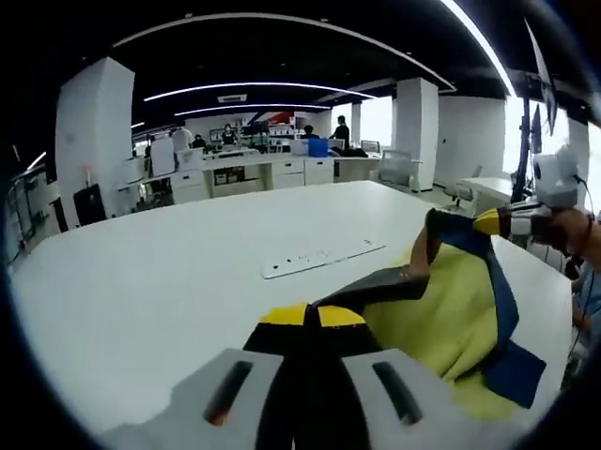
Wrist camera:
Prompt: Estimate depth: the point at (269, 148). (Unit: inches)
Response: That's 198.1 in.

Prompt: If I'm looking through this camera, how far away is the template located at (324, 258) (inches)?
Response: Around 16.2 in.

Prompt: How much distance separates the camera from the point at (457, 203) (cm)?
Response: Around 248.2 cm.

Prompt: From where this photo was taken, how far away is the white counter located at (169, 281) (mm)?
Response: Depth: 317 mm.

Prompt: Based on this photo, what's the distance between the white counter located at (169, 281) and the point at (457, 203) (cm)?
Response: Approximately 342.6 cm.

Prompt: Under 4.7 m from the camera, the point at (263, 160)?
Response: Yes

